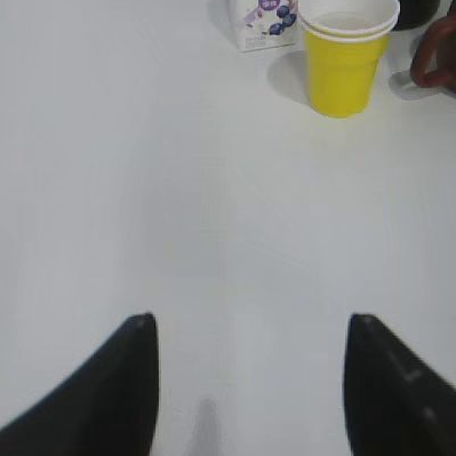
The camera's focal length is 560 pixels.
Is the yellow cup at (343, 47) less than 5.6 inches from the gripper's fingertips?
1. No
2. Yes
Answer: 1.
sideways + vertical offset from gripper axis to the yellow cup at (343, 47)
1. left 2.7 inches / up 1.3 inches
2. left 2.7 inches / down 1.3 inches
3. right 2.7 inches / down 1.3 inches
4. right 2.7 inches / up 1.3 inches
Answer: 4.
